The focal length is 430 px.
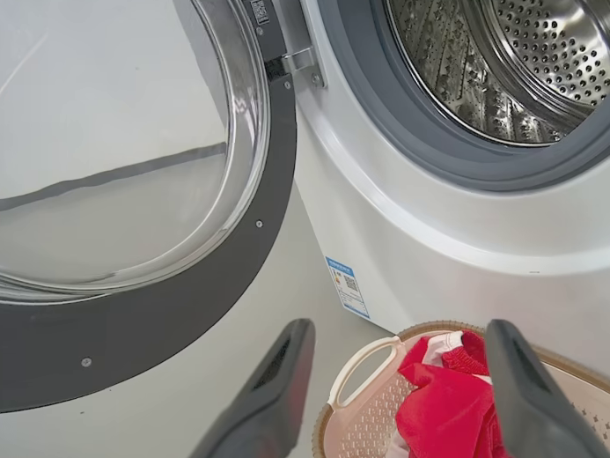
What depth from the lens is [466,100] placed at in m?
0.689

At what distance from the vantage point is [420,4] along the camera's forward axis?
2.269 feet

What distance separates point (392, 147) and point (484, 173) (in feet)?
0.399

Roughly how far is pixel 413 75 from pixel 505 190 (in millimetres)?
206

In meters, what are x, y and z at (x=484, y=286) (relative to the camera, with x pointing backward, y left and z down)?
(-0.452, -0.197, 0.061)

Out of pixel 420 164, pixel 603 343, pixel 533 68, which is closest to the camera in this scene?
pixel 603 343

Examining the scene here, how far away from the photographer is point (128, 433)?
0.748m

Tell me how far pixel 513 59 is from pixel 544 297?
0.481m

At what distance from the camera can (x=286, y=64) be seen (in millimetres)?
523

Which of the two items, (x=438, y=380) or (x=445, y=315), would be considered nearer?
(x=438, y=380)

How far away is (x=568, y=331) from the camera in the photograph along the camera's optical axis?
38.6 centimetres

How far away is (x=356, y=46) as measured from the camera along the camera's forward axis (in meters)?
0.495

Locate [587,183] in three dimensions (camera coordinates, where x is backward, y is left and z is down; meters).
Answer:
(-0.327, -0.228, -0.040)

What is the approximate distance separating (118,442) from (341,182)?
570 mm

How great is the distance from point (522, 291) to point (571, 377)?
104mm

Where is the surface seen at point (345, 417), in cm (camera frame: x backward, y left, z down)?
(-46.8, -4.3, 21.2)

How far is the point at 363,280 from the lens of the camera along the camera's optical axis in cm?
67.7

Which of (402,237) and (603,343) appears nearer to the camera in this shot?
(603,343)

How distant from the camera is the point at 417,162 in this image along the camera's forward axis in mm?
473

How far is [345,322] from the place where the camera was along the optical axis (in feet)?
2.667

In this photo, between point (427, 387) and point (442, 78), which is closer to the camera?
point (427, 387)

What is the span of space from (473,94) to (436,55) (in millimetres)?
84

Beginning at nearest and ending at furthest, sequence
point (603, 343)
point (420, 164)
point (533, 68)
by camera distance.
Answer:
point (603, 343)
point (420, 164)
point (533, 68)
